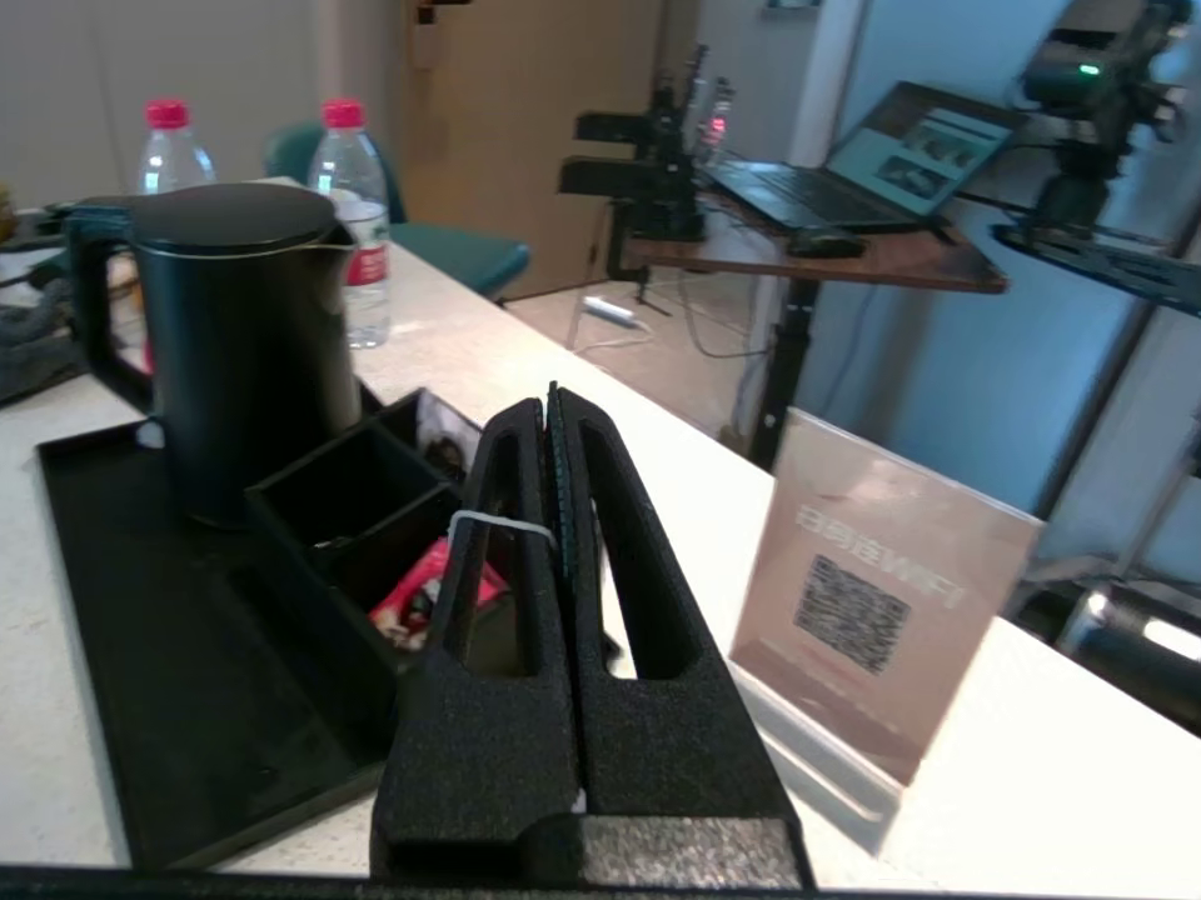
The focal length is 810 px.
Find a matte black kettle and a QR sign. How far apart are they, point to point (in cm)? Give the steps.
Matte black kettle: at (242, 245), depth ≈ 43.0 cm
QR sign: at (847, 614), depth ≈ 35.0 cm
Gap across the image ≈ 34.1 cm
Depth gap = 43.0 − 35.0 = 8.0 cm
Distance = √(gap across the image² + depth gap²) = √(34.1² + 8.0²) = 35.0 cm
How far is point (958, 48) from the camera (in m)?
1.325
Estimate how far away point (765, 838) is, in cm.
6.6
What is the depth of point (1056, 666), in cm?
42.2
